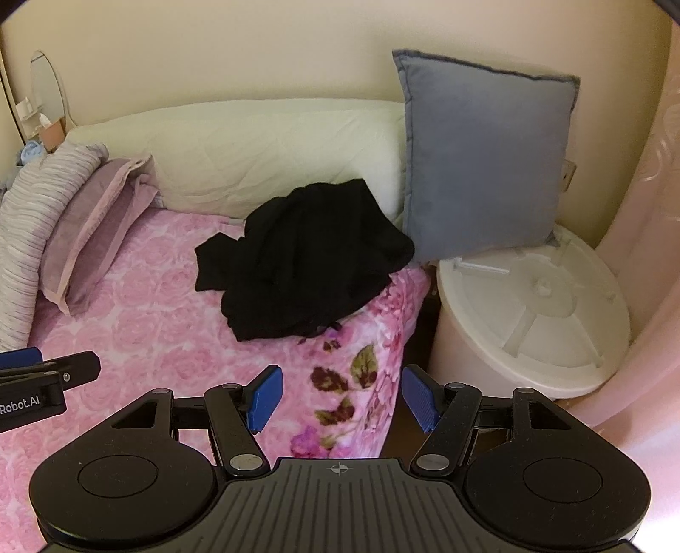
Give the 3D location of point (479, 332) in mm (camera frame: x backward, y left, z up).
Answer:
(-529, -252, -68)

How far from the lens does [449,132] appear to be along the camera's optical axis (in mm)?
505

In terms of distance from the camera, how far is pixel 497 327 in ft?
1.776

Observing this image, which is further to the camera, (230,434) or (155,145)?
(155,145)

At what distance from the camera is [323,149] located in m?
0.610

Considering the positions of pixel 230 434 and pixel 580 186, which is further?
pixel 580 186

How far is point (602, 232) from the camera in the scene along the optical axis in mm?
674

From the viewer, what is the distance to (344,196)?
597 mm

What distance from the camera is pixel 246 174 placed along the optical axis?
70.4 cm

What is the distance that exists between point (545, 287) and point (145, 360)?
84.7 centimetres

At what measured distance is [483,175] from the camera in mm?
553

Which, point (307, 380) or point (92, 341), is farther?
point (92, 341)

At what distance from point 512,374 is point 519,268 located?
267mm

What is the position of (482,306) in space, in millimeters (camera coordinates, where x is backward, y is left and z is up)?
(-571, -278, -22)

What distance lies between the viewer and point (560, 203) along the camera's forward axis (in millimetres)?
676

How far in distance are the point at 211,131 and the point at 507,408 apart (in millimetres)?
829

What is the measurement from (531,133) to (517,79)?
0.117m

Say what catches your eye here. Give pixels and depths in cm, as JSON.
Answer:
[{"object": "white bin lid", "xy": [536, 298], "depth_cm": 57.8}]
